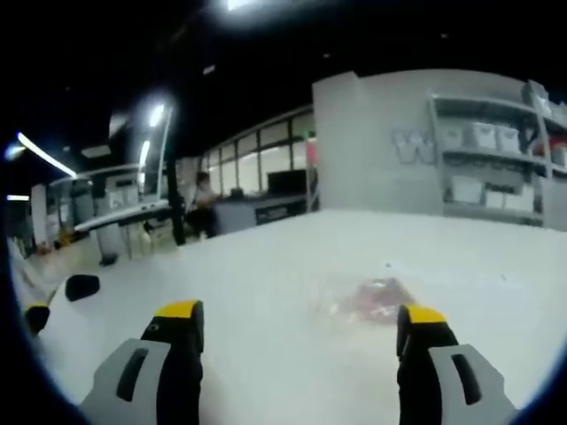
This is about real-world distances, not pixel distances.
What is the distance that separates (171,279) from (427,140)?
108.56 inches

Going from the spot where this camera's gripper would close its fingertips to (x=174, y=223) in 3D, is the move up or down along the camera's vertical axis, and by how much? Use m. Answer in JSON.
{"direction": "up", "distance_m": 0.041}

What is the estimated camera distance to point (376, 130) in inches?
86.91

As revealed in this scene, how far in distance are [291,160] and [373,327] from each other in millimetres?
3751

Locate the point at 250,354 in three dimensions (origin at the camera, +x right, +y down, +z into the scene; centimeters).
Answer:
(-4.3, 12.5, 13.7)

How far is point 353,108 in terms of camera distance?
225.9 centimetres

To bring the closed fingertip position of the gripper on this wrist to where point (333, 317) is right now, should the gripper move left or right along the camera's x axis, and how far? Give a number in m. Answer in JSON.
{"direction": "right", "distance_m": 0.031}

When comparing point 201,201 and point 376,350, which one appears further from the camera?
point 201,201

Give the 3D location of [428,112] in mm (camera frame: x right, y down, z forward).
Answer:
(1763, -1437, 1725)

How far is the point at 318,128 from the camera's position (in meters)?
2.57

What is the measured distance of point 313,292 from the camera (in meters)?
0.25

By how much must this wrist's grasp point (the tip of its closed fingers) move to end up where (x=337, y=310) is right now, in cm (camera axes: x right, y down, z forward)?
(3.8, 5.4, 7.5)

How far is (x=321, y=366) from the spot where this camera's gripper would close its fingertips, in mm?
71

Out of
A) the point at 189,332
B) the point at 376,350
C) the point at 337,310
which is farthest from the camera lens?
the point at 337,310

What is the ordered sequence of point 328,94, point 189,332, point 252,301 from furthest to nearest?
point 328,94 > point 252,301 > point 189,332

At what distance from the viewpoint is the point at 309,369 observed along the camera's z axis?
12.0 cm

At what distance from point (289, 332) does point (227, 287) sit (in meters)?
0.14

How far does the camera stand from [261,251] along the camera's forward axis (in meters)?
0.43

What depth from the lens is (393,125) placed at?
2.06 metres

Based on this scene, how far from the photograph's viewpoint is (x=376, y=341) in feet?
0.47

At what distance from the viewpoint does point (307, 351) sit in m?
0.14

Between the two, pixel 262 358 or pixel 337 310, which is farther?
pixel 337 310

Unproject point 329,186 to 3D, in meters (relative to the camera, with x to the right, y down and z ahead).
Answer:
(0.474, -0.477, 2.649)

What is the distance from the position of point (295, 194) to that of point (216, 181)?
3474mm

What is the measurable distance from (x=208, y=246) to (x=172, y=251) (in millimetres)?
106

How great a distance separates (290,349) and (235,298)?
11.8 centimetres

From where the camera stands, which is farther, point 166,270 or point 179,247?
point 179,247
